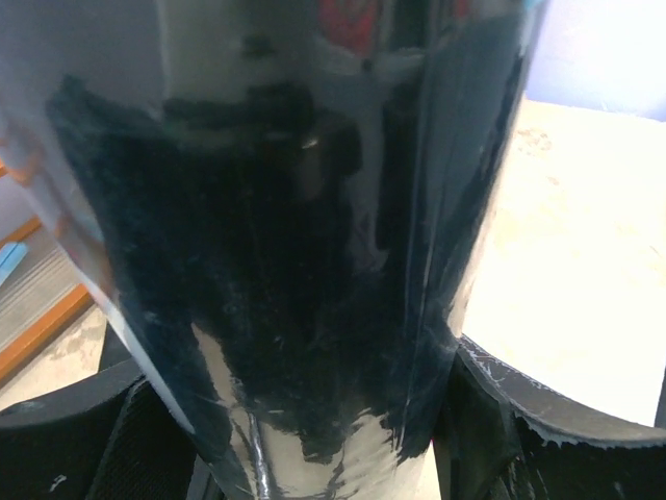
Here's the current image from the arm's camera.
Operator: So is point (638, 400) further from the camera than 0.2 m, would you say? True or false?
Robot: True.
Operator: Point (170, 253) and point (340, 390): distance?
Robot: Approx. 0.033 m.
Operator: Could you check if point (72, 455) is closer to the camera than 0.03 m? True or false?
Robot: False.
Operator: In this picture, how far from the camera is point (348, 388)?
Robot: Approx. 0.068 m.
